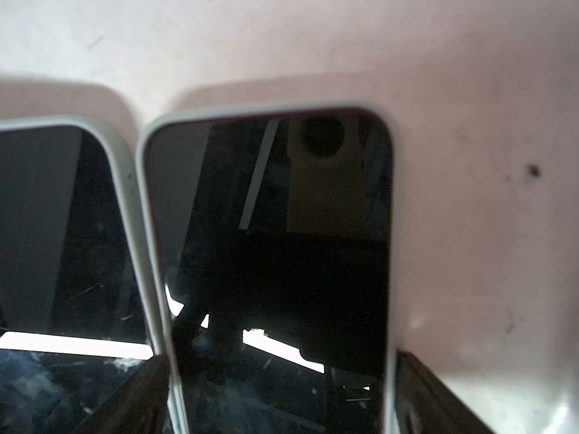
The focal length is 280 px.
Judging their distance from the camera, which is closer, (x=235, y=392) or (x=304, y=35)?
(x=304, y=35)

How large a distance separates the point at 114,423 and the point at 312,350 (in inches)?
2.30

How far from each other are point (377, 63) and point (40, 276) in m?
0.127

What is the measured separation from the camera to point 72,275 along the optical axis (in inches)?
3.66

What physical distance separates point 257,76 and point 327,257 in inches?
2.11

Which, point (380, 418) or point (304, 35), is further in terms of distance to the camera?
point (380, 418)

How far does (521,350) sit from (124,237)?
0.431 feet

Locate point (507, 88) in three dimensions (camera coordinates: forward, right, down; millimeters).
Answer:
(72, 54, -30)

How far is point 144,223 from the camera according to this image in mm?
88

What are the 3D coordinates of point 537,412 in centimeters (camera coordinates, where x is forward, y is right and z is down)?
(9.5, 8.2, 6.0)

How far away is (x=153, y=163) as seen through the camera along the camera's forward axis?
0.083 metres

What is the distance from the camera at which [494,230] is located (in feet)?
0.269

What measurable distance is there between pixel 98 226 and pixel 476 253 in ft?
0.388

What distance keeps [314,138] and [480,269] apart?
6.1 centimetres

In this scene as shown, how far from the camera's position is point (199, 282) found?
9.3cm

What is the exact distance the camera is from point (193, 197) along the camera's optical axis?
86 mm

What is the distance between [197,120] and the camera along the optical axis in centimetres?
7.9

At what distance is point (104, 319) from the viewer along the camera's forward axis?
0.098m

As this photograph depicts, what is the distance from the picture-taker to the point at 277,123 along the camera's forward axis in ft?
0.256

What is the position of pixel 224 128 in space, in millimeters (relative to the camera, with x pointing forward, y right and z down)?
(79, -19, -24)
